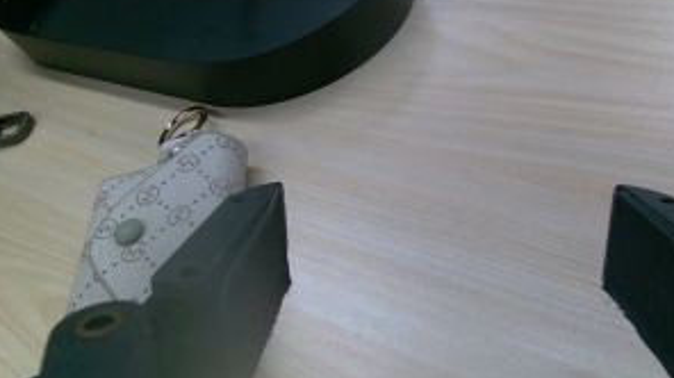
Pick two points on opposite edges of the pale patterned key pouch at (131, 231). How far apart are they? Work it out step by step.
Physical size ~ 7.9 cm
Endpoints: (70, 302), (217, 134)
Size in pixels = sqrt((217 - 70)**2 + (302 - 134)**2) = 223 px
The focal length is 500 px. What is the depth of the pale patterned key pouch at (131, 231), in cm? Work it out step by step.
Depth = focal length * physical size / size in pixels = 500 * 7.9 / 223 = 17.7 cm
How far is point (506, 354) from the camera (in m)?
0.149
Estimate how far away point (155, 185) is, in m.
0.184
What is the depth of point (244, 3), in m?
0.295
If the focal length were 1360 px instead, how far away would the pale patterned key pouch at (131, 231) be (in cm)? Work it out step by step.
Depth = focal length * physical size / size in pixels = 1360 * 7.9 / 223 = 48.2 cm
